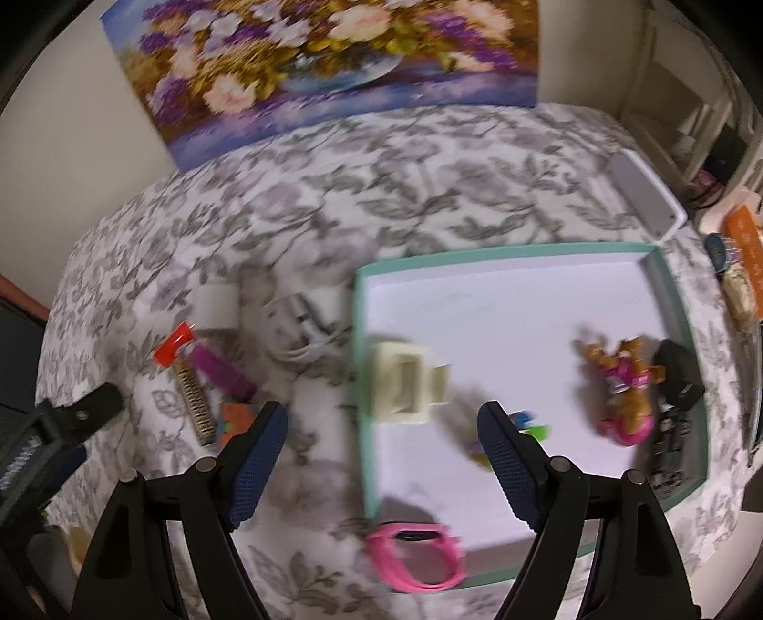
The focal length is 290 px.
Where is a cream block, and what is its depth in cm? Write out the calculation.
Position in the image: (406, 387)
Edges: (410, 343), (410, 422)
Apparent size = 422 - 343 = 79 px
Physical size ≈ 4.9 cm
Depth = focal length · physical size / apparent size = 290 · 4.9 / 79 = 18.0 cm
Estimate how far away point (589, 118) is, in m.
0.287
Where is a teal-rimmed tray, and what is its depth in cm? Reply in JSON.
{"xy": [363, 382], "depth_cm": 18.0}
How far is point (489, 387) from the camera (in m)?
0.191
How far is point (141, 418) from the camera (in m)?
0.226
